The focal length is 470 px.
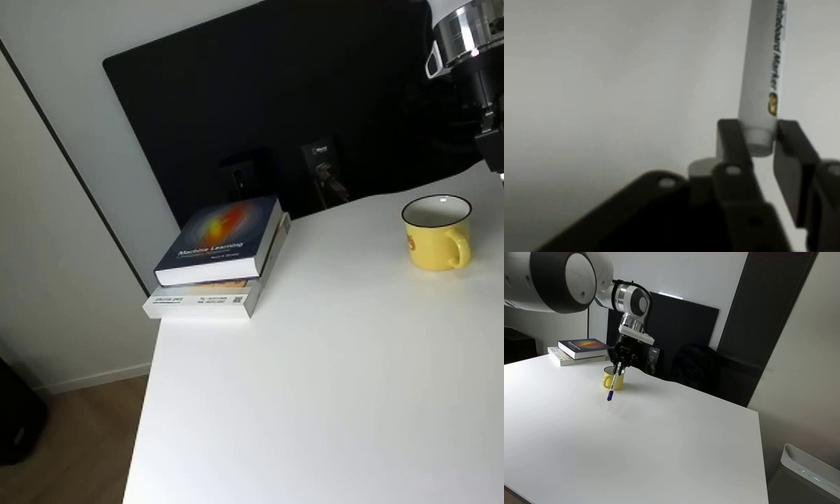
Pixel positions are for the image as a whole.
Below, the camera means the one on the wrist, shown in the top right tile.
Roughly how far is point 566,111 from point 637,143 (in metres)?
0.05

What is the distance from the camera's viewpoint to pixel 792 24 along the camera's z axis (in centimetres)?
30.6

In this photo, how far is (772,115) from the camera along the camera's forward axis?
0.17 m

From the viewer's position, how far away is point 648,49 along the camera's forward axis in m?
0.28

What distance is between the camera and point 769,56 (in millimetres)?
170

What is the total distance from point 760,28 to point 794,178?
0.06 meters

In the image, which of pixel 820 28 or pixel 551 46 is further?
pixel 820 28

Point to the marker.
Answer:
[765,38]

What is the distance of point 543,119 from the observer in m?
0.27

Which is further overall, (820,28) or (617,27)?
(820,28)

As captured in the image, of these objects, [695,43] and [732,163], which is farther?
[695,43]

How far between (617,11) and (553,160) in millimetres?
95

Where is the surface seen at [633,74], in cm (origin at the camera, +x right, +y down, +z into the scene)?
(-2.4, -3.1, 28.1)

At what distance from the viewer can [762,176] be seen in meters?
0.31

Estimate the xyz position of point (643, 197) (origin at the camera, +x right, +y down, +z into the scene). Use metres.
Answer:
(-0.007, 0.017, 0.115)

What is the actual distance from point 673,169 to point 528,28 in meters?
0.12

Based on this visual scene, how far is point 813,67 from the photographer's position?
0.31 meters

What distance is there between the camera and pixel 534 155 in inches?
10.67
